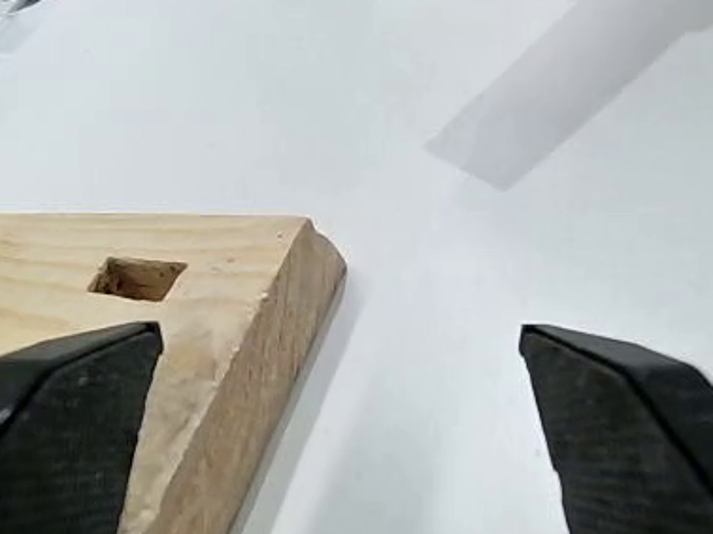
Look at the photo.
Q: I need the actual distance from point (89, 229) to point (380, 485), not the on-screen one. Answer in cm.
A: Roughly 13.1cm in a straight line.
Q: Of point (500, 93) and point (402, 276), which sits deeper in the scene?
A: That's point (500, 93).
Q: Give me the range from the camera to point (380, 485). Answer in cm.
A: Its depth is about 12.1cm.
Q: How much distance lies between point (417, 142) and point (500, 93), point to point (cm)?
A: roughly 2.9cm
Q: Is point (625, 106) set back farther from the camera than point (427, 412)? Reply YES or NO.
A: YES.
Q: how far point (427, 412) from point (402, 276)
Answer in cm.
A: I get 4.1cm.
Q: From the camera, how far is point (417, 142) (cm)?
A: Depth: 18.9cm.
